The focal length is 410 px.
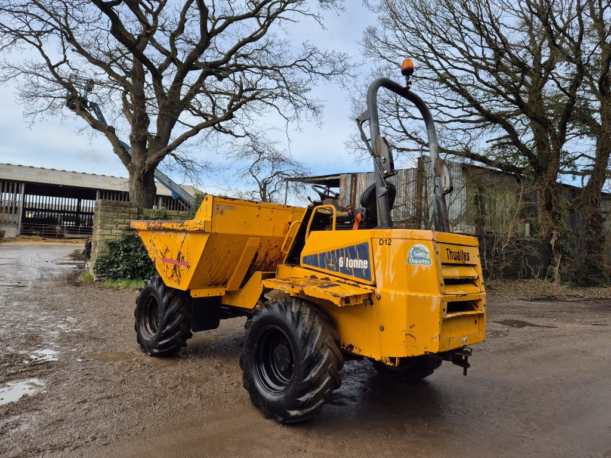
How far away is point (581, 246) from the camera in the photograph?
53.1ft

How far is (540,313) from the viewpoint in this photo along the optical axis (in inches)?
400

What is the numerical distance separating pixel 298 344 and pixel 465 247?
5.65 ft

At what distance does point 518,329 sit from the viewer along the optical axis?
820 centimetres

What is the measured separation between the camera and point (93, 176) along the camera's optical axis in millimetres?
34500

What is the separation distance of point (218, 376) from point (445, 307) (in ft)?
9.34

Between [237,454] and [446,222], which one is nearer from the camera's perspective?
[237,454]

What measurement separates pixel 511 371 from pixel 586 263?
13446 millimetres

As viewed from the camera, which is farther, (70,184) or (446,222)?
(70,184)

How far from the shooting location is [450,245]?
11.4 ft

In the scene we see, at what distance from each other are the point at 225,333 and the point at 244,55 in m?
10.2

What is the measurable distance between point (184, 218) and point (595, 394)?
10.2 metres

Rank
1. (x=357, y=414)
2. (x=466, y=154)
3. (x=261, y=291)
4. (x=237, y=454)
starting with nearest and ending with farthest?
1. (x=237, y=454)
2. (x=357, y=414)
3. (x=261, y=291)
4. (x=466, y=154)

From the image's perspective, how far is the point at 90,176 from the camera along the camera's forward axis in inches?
1340

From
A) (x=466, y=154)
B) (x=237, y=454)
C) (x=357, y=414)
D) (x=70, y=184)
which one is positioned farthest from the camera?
(x=70, y=184)

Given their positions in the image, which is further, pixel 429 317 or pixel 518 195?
pixel 518 195

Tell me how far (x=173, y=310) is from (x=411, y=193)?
411 inches

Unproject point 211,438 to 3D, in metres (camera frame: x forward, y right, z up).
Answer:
(3.27, -0.75, -1.66)

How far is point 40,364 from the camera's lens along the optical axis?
15.9 feet

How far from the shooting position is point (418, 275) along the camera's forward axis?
315cm

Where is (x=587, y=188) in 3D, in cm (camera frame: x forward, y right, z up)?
(1577, 1080, 154)

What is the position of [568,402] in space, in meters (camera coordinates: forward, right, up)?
(4.38, 2.79, -1.85)

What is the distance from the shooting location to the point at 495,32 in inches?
569
